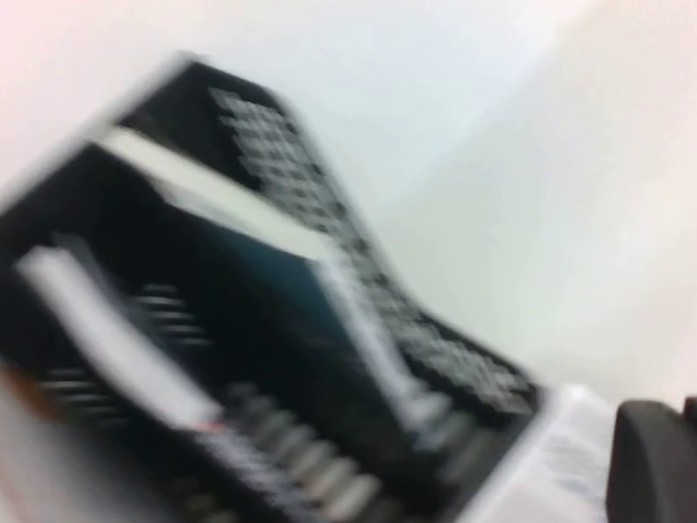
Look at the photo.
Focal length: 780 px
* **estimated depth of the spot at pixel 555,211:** 26.0 inches
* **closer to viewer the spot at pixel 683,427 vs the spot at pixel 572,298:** the spot at pixel 683,427
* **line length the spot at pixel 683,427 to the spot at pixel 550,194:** 23.5 inches
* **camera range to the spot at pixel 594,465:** 17.8 inches
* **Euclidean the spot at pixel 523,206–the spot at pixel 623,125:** 4.9 inches
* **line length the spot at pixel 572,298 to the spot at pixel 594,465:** 6.9 inches
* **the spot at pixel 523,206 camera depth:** 26.5 inches
